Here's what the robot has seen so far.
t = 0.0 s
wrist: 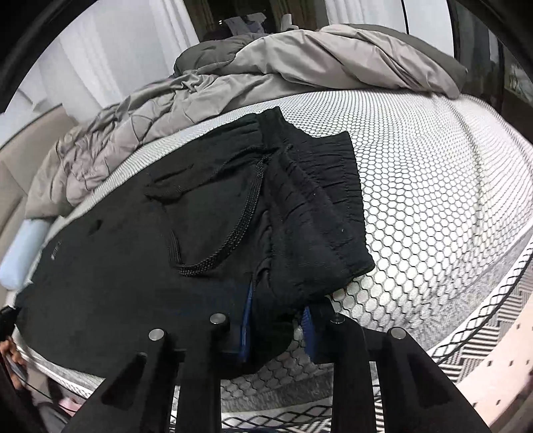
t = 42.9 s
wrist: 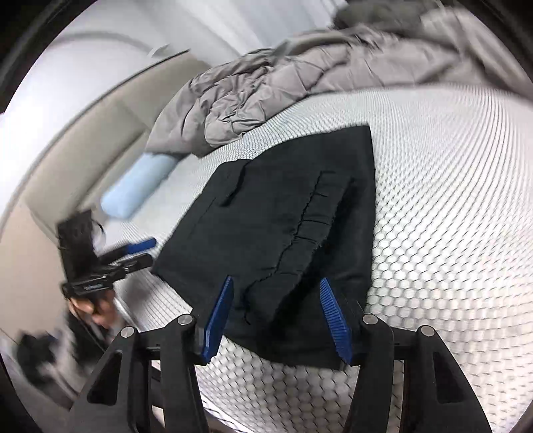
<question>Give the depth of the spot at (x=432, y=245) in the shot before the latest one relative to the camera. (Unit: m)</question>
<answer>0.122 meters</answer>
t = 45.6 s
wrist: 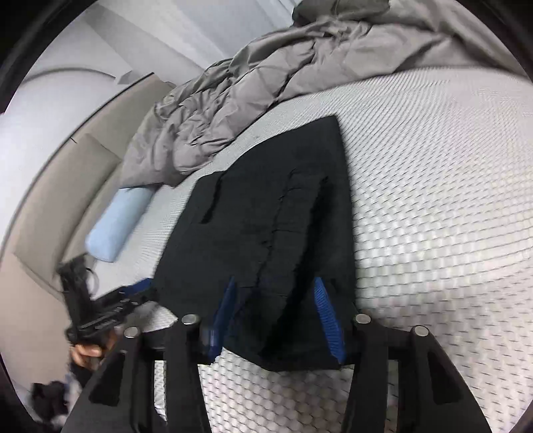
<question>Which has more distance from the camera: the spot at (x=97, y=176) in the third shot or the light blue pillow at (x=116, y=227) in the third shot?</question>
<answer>the spot at (x=97, y=176) in the third shot</answer>
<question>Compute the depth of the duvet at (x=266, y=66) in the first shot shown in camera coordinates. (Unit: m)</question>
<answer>0.449 meters</answer>
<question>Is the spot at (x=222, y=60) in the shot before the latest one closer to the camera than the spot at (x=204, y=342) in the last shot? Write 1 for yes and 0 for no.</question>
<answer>0</answer>
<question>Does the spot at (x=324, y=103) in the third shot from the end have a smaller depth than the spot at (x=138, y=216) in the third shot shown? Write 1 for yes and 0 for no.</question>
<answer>1</answer>
